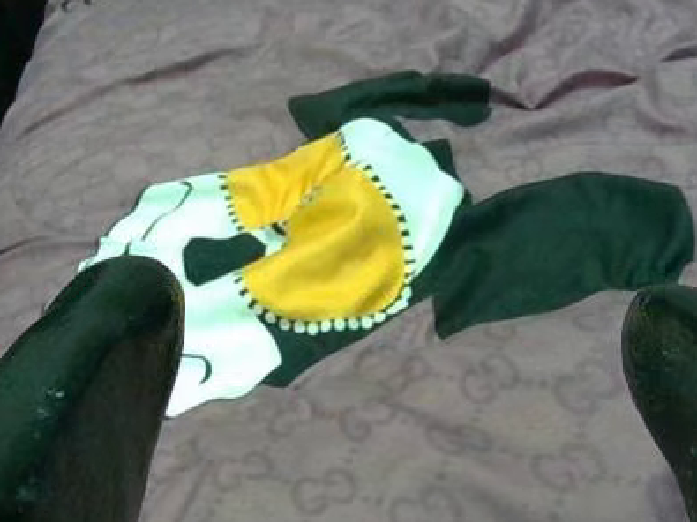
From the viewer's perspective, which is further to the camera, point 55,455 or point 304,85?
point 304,85

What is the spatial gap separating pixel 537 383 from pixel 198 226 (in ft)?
0.636

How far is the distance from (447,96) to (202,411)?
217 millimetres

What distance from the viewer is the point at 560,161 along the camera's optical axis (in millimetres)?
305

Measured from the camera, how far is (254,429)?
216 millimetres

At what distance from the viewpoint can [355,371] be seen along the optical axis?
231 mm

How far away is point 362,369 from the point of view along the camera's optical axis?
230 mm

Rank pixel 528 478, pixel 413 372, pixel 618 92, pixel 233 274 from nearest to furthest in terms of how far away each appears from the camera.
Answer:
pixel 528 478 → pixel 413 372 → pixel 233 274 → pixel 618 92

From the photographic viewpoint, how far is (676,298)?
9.1cm

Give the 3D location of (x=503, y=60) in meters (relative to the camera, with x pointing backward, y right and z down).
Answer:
(-0.405, 0.087, -0.114)

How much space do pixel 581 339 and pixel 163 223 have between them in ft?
0.702

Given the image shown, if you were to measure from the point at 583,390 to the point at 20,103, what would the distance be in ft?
1.555

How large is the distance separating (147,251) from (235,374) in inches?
4.04

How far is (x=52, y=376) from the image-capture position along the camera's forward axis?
6.7 centimetres

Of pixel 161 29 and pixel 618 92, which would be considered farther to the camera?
pixel 161 29

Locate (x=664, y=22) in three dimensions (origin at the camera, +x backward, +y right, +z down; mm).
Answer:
(-387, 172, -131)

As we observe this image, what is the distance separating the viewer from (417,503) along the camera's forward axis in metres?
0.171

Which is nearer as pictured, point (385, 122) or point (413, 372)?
point (413, 372)

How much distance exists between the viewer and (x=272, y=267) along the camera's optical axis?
277 mm

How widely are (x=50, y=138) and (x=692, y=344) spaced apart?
44.4cm

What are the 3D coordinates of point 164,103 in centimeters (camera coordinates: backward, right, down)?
(-44.7, -11.5, -9.9)

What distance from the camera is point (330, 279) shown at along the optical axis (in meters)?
0.272

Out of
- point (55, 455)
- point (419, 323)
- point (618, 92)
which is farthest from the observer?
point (618, 92)
